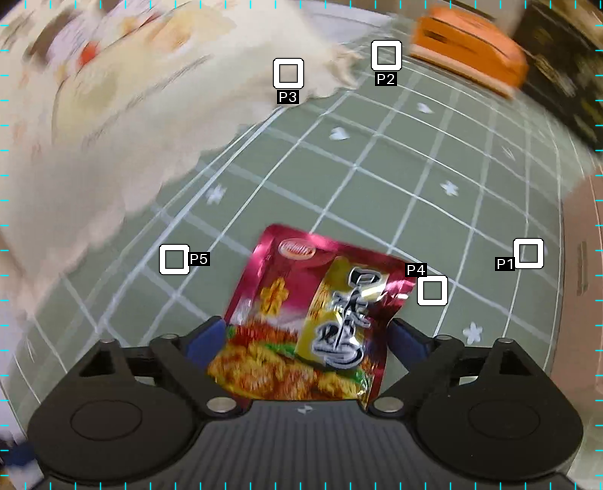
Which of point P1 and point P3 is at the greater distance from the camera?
Point P3
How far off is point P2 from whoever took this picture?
11.8 in
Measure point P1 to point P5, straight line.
9.8 in
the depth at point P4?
5.6 in
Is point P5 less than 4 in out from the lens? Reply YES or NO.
NO
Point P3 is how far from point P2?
7.2 in
